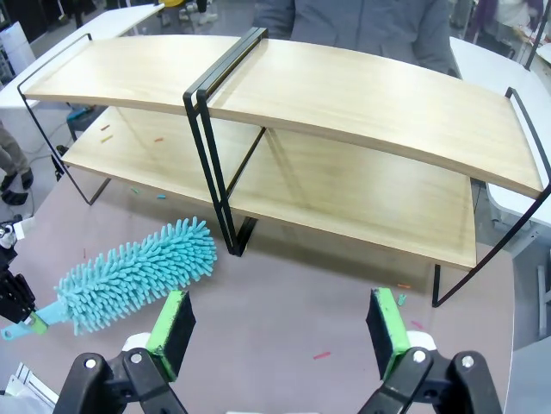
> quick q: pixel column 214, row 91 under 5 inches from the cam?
No
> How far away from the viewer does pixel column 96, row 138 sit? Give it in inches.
Approx. 23.1 inches
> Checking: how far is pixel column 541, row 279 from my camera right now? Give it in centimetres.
Approx. 133.3 centimetres
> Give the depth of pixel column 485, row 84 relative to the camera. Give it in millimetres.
Approx. 1008 millimetres
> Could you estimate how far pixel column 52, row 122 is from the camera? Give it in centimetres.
Approx. 208.1 centimetres
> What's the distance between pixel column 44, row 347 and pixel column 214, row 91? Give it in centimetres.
Approx. 60.7 centimetres
